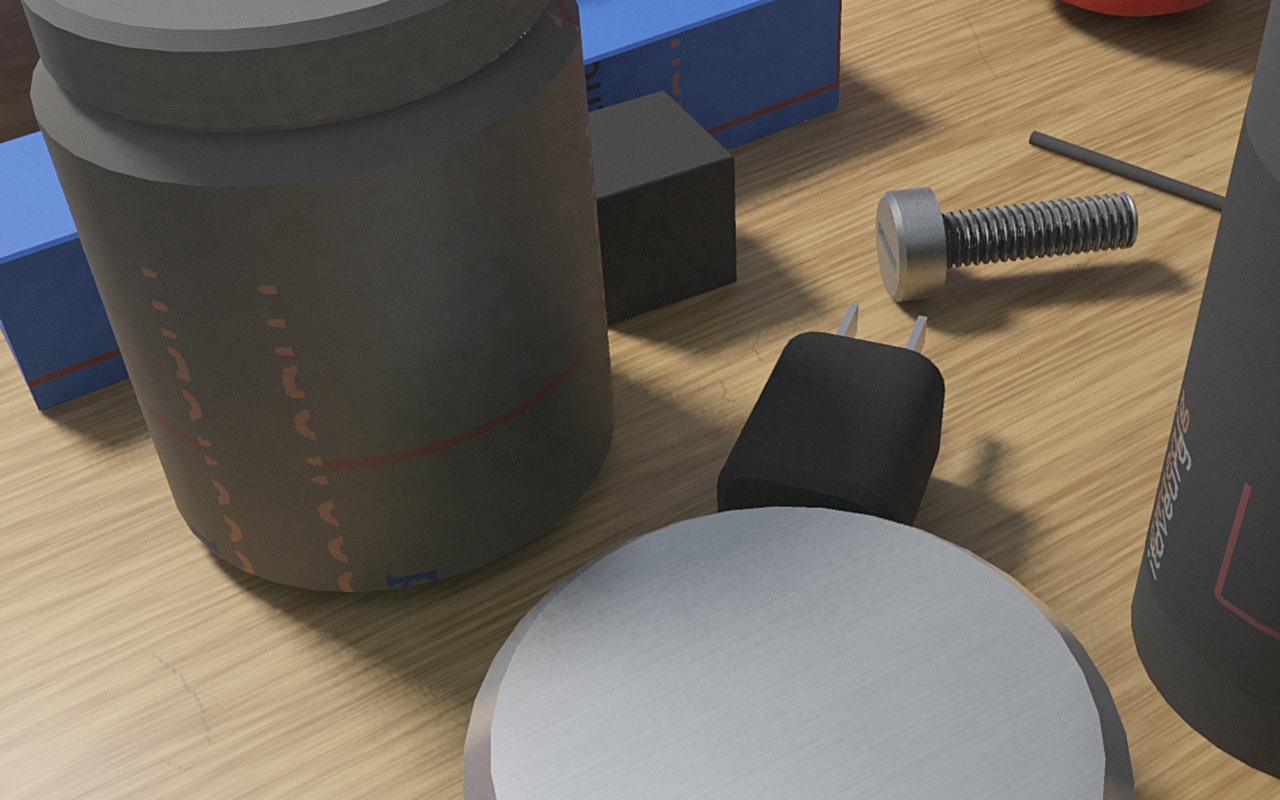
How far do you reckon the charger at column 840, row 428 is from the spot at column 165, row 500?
5.0 in
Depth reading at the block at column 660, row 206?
11.8 in
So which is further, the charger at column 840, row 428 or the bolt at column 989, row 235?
The bolt
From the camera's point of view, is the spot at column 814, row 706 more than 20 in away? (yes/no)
No
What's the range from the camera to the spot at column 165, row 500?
11.0 in
